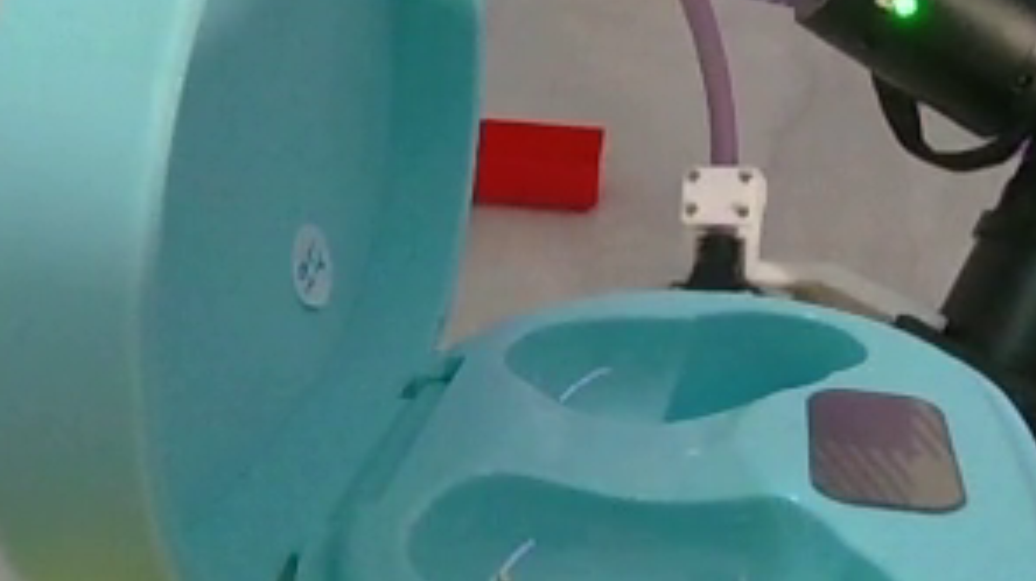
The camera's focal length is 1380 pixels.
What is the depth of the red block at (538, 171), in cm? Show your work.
True size ≈ 3.5 cm
Opposite edges: (535, 208), (542, 125)
Apparent size = √((542 - 535)² + (208 - 125)²) = 83 px
Depth = focal length · true size / apparent size = 1380 · 3.5 / 83 = 58.2 cm
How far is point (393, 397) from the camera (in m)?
0.088
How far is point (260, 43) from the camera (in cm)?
7.5
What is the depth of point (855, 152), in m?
0.628
